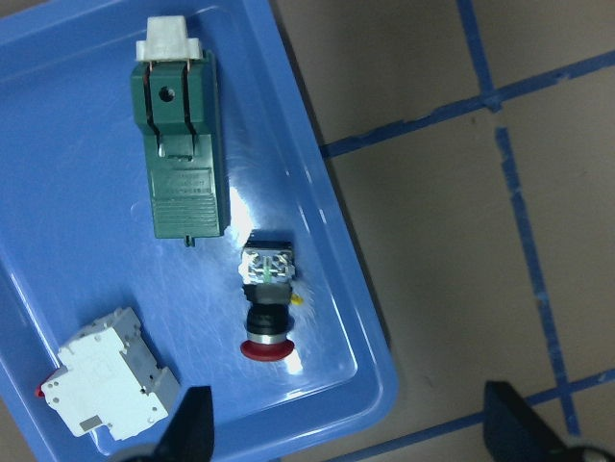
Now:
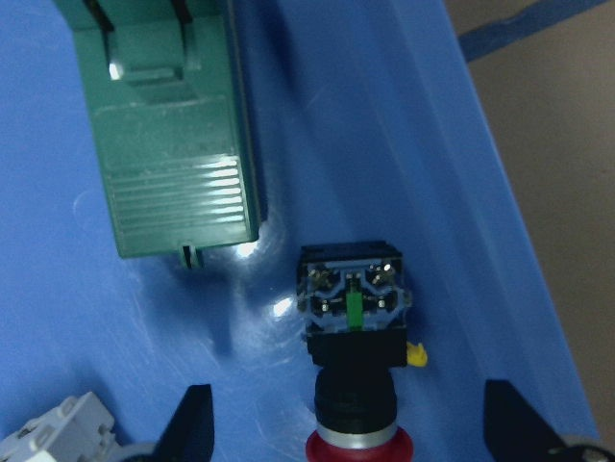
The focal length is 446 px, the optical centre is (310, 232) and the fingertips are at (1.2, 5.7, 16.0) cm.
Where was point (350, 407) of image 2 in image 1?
[264, 322]
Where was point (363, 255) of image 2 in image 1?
[273, 248]
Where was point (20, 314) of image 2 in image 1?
[97, 261]
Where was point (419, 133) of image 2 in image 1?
[305, 191]
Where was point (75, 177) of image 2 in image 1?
[132, 194]
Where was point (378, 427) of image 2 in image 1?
[277, 332]
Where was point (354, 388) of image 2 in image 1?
[265, 313]
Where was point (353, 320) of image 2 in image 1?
[266, 279]
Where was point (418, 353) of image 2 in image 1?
[297, 298]
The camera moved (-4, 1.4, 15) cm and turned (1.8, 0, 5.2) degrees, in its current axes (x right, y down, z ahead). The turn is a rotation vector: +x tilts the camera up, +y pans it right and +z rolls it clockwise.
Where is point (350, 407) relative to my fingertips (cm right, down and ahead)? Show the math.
In image 1: (264, 322)
Lens distortion: small
With the camera's turn undone = (264, 322) rotated by (-1.8, 0, -5.2) degrees = (273, 340)
Shift in x = 273 - 350 = -77 px
Pixels from centre = 273 - 310 = -37 px
Depth = (focal length · move right - pixels from centre · move ahead) / shift = (446 · (-4) - (-37) · 15) / (-77) = (-1784 - (-555)) / (-77) = -1229 / (-77) = 16.0 cm
Right of the camera = (x - centre x) · depth / focal length = (350 - 310) · 16.0 / 446 = 1.4 cm
Down from the camera = (y - centre y) · depth / focal length = (407 - 232) · 16.0 / 446 = 6.3 cm
From the fingertips = (right, down, depth) - fingertips = (1.4, 6.3, 16.0) - (1.2, 5.7, 16.0) = (0.2, 0.6, 0.0) cm
Between the fingers? yes
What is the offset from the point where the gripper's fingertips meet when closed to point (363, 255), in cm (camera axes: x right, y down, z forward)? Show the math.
In image 1: (273, 248)
Lens distortion: small
With the camera's turn undone = (273, 248) rotated by (-1.8, 0, -5.2) degrees = (275, 265)
Shift in x = 275 - 363 = -88 px
Pixels from centre = 275 - 310 = -35 px
Depth = (focal length · move right - pixels from centre · move ahead) / shift = (446 · (-4) - (-35) · 15) / (-88) = (-1784 - (-525)) / (-88) = -1259 / (-88) = 14.3 cm
Right of the camera = (x - centre x) · depth / focal length = (363 - 310) · 14.3 / 446 = 1.7 cm
Down from the camera = (y - centre y) · depth / focal length = (255 - 232) · 14.3 / 446 = 0.7 cm
From the fingertips = (right, down, depth) - fingertips = (1.7, 0.7, 14.3) - (1.2, 5.7, 16.0) = (0.5, -5.0, -1.7) cm
Between the fingers? no
